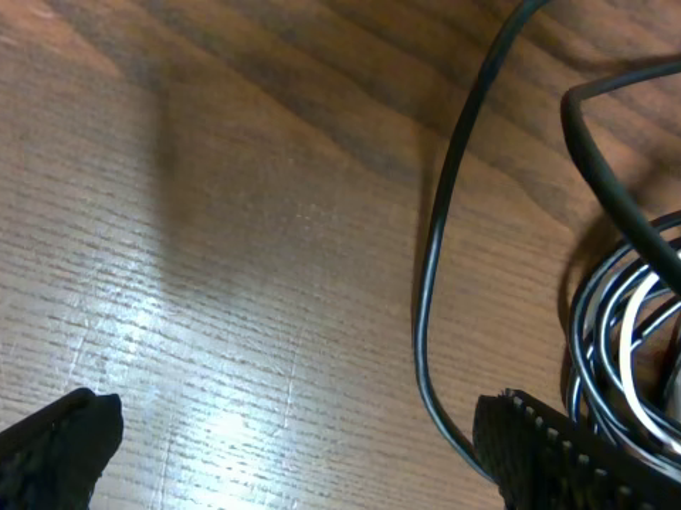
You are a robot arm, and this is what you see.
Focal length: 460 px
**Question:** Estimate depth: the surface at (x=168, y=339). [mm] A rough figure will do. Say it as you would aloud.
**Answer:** one hundred fifty-one millimetres

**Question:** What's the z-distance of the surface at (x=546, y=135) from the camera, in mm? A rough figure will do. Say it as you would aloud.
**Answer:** one hundred fifty-nine millimetres

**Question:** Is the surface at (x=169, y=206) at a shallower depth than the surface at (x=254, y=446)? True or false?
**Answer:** true

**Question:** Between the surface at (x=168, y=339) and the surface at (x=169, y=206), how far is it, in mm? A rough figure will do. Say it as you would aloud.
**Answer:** forty-five millimetres

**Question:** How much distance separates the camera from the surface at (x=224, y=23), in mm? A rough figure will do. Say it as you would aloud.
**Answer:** one hundred thirty-two millimetres

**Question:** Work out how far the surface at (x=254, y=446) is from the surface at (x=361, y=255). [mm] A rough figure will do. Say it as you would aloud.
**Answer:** eighty-one millimetres

